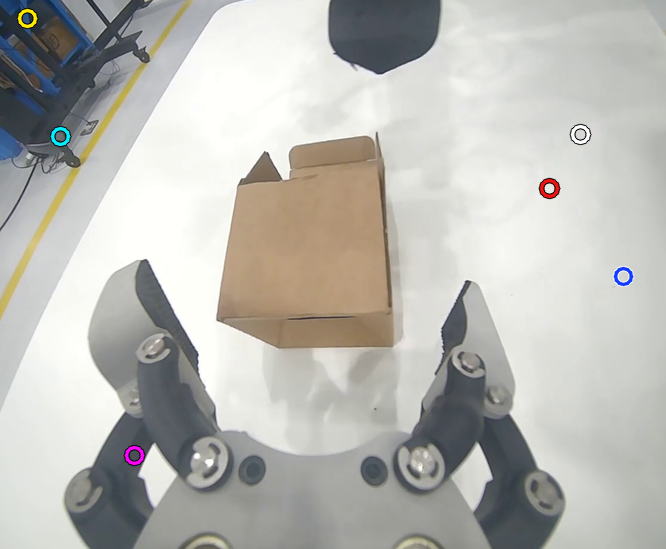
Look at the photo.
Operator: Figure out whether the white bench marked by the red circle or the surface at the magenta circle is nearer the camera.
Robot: surface at the magenta circle
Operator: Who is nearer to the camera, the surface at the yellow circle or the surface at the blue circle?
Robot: surface at the blue circle
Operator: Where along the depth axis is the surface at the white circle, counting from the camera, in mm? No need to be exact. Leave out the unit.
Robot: 227
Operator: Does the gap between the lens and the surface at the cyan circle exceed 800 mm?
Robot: Yes.
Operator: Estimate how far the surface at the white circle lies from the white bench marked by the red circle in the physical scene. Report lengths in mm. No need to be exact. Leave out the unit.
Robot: 65
